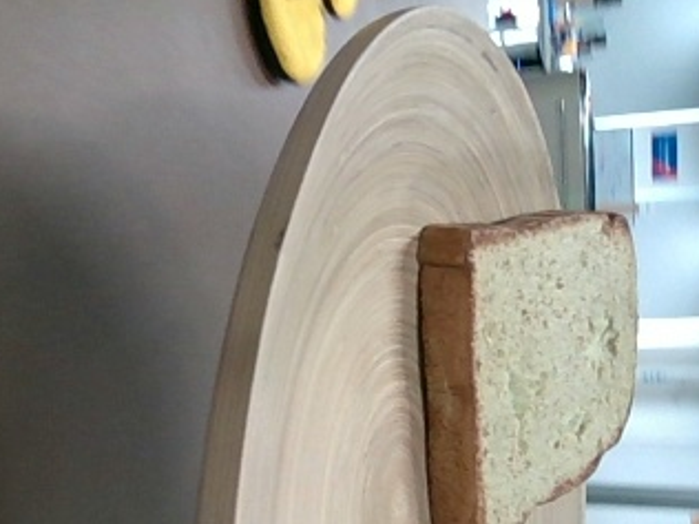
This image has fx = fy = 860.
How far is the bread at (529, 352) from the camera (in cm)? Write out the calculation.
Physical size ≈ 10.4 cm
Edge pixels: (524, 216), (536, 505)
Size in pixels = √((536 − 524)² + (505 − 216)²) = 289 px
Depth = focal length × physical size ÷ size in pixels = 860 × 10.4 ÷ 289 = 30.9 cm
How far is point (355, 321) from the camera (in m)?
0.243
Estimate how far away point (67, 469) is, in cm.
29.1
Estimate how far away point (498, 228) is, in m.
0.282
